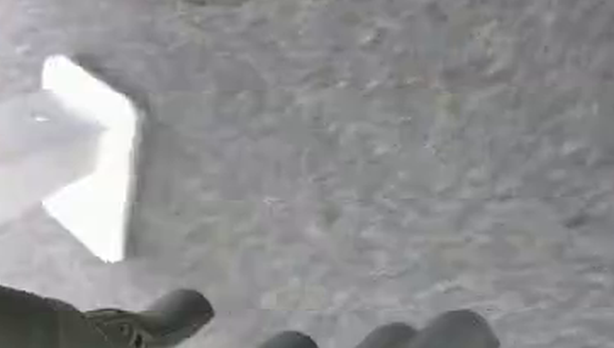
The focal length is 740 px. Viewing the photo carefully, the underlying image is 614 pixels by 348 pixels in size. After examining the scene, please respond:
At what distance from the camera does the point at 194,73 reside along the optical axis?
3.612 feet

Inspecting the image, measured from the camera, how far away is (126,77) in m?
1.215

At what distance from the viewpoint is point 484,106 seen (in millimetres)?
799

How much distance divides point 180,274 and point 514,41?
68.2cm

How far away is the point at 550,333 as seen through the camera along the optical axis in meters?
0.799

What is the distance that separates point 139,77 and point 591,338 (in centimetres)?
77.9

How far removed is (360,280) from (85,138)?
1.793ft

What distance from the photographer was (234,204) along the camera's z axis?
1.090m

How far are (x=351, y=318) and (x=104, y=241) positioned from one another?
0.536 m

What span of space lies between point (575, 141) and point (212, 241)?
1.941 feet

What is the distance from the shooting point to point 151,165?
1207 millimetres

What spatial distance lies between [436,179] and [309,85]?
215 mm

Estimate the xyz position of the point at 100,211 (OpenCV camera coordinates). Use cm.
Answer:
(-36.4, 6.5, 128.6)

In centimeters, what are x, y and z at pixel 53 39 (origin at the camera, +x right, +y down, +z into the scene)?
(-47.5, -25.1, 135.1)

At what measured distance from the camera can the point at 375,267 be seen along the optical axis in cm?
93.8

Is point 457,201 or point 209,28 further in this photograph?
point 209,28

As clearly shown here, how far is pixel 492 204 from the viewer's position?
0.815 m

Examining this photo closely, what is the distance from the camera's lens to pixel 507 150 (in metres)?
0.791

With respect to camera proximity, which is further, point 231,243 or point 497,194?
point 231,243

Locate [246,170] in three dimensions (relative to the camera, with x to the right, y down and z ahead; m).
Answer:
(-0.088, -0.005, 1.062)
